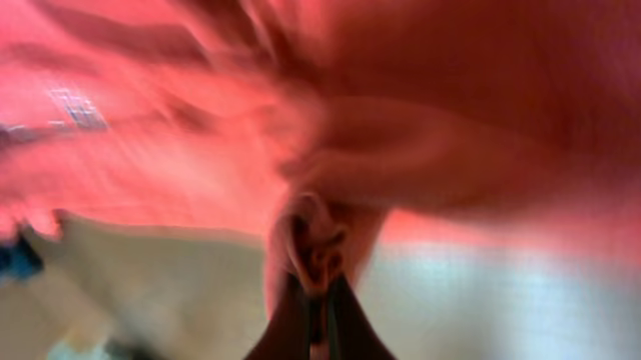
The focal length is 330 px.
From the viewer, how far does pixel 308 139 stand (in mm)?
159

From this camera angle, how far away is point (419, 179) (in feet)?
0.46

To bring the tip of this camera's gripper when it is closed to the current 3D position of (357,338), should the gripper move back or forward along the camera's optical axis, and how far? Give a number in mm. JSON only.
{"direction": "back", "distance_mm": 36}

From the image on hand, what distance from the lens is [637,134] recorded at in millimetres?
99

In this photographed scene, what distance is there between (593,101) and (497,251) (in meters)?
0.07

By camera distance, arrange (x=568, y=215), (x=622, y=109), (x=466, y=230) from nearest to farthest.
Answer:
(x=622, y=109) → (x=568, y=215) → (x=466, y=230)

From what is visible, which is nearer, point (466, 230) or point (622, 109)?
point (622, 109)

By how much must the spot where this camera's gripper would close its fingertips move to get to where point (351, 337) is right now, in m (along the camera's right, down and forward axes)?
(0.006, -0.006, -0.036)

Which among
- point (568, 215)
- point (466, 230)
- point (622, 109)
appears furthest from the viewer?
point (466, 230)

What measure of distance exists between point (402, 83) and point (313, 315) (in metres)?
0.10

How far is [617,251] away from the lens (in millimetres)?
117

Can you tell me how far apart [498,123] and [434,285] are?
3.54 inches

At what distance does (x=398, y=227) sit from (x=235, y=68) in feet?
0.37

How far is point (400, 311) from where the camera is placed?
0.19 m

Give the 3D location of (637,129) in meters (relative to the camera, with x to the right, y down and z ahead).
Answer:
(0.098, -0.015, 0.099)

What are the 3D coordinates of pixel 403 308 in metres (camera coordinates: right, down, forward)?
(0.049, 0.075, 0.186)

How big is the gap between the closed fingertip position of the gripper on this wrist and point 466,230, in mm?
81

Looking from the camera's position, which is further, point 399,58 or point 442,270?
point 442,270

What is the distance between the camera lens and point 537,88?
107 mm

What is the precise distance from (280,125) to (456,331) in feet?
0.48

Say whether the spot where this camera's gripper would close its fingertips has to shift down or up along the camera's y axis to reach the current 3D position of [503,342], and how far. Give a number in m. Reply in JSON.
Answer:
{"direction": "down", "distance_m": 0.049}

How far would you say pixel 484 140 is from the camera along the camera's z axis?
0.403 feet

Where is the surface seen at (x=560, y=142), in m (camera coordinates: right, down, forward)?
(0.084, -0.013, 0.111)

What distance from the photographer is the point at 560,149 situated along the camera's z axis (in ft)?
0.37

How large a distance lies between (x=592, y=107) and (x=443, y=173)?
0.171 ft

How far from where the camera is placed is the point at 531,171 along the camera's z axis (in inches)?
4.68
